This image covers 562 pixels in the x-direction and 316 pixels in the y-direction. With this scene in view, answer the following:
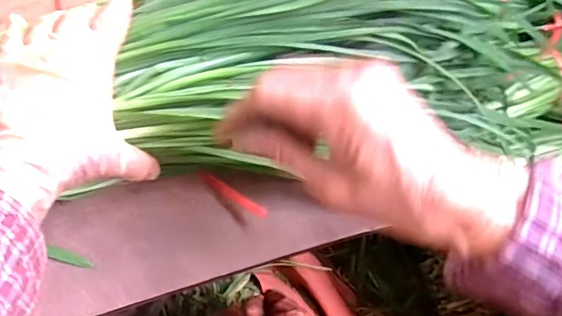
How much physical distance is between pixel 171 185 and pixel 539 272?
0.237 metres

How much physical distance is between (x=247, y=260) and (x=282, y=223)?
1.52 inches

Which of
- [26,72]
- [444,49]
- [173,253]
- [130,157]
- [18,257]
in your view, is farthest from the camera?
[444,49]

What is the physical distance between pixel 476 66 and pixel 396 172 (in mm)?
261

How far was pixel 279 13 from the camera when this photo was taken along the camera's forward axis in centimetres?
35.5

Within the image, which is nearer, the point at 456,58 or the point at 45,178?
the point at 45,178

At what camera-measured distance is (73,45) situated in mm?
284

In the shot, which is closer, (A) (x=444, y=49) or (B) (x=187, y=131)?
(B) (x=187, y=131)

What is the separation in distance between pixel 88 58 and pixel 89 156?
0.205 ft

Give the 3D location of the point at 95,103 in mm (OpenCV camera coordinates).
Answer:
(-111, -33, 280)

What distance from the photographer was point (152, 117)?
0.311 m

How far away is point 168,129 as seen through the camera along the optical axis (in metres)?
0.316

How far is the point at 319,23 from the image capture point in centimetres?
36.7

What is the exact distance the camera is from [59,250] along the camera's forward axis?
317 millimetres

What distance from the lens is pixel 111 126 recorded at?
0.953 feet

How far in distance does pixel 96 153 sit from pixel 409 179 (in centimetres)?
17.2

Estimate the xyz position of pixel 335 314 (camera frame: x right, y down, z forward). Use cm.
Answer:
(7.0, 20.9, 66.0)

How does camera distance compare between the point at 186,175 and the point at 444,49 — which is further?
the point at 444,49

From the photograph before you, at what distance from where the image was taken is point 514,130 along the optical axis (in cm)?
51.2

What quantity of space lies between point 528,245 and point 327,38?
8.08 inches

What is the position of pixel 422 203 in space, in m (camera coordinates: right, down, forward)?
(0.063, 0.021, 0.231)

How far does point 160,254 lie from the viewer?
0.339m

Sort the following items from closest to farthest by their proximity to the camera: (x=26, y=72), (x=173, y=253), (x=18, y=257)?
1. (x=18, y=257)
2. (x=26, y=72)
3. (x=173, y=253)
